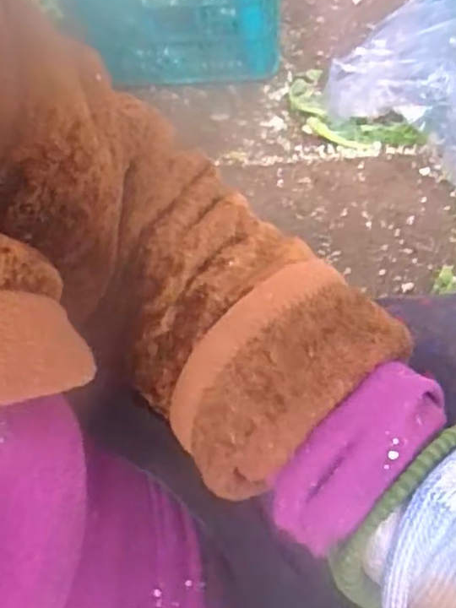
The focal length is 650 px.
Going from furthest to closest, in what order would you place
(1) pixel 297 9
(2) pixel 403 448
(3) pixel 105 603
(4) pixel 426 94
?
(1) pixel 297 9 > (4) pixel 426 94 > (3) pixel 105 603 > (2) pixel 403 448

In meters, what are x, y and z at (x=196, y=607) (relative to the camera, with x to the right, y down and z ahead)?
(-0.012, 0.119, 0.280)

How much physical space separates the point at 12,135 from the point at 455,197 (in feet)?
2.61

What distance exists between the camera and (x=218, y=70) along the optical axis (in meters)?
1.15

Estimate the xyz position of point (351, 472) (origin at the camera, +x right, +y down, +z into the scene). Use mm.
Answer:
(43, 58, 234)

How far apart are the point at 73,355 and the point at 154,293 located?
0.07 meters

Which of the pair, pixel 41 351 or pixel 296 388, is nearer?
pixel 41 351

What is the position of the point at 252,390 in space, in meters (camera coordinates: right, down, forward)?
(0.009, 0.032, 0.251)

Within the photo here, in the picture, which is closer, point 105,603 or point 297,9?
point 105,603

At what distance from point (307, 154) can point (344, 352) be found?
2.735 ft

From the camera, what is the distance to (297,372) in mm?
247

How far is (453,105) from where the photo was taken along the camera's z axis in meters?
0.85

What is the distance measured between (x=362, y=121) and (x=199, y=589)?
2.879ft

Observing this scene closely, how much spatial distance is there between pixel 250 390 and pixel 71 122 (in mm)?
116

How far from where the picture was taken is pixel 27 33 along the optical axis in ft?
0.70

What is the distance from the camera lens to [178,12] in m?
1.04

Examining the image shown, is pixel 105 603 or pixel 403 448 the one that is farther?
pixel 105 603

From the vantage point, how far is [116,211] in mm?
251

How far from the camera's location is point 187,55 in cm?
112.3

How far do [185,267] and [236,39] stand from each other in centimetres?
94.7

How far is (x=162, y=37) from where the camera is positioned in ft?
3.59

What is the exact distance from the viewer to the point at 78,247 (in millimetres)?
240

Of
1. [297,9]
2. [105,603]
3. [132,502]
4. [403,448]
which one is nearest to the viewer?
[403,448]
